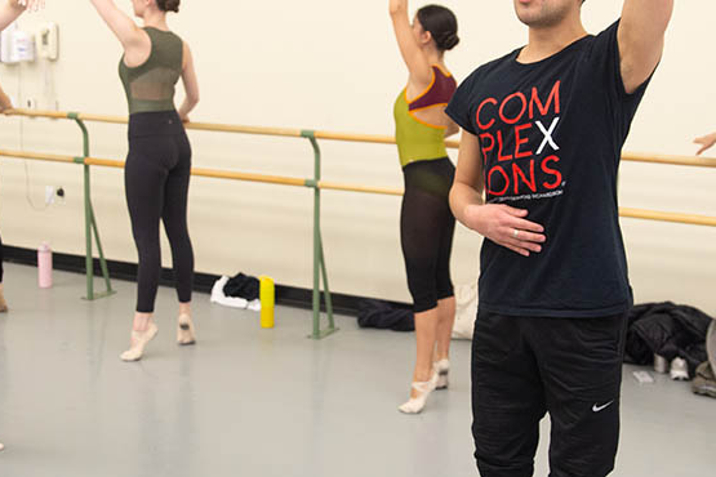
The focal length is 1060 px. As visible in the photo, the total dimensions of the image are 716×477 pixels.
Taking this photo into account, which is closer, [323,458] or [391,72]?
[323,458]

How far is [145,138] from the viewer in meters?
4.85

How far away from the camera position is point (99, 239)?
6647 mm

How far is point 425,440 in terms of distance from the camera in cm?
394

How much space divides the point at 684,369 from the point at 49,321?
3.22 metres

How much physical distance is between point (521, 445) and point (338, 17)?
12.7ft

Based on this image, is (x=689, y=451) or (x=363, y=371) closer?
(x=689, y=451)

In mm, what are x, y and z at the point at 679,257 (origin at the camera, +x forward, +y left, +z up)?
(5061, -1566, -91)

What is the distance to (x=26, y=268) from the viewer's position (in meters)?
7.05

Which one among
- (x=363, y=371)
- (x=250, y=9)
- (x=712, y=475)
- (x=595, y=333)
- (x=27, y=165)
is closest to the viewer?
(x=595, y=333)

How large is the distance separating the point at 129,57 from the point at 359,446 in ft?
6.79

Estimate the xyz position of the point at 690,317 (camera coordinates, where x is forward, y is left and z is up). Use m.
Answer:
(4.84, -1.55, -0.37)

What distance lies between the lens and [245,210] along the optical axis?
6.32 m

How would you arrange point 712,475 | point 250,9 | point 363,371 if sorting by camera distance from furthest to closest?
1. point 250,9
2. point 363,371
3. point 712,475

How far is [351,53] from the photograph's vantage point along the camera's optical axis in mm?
5783

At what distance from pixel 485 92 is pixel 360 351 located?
3.08 m

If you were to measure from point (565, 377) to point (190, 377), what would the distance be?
281cm

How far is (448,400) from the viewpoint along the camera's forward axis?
14.6ft

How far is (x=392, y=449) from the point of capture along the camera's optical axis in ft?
12.6

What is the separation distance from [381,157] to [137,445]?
95.3 inches

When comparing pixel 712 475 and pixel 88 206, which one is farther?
pixel 88 206

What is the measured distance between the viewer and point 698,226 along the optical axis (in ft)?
16.4

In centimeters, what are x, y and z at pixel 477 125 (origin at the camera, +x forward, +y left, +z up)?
(224, -26, 24)
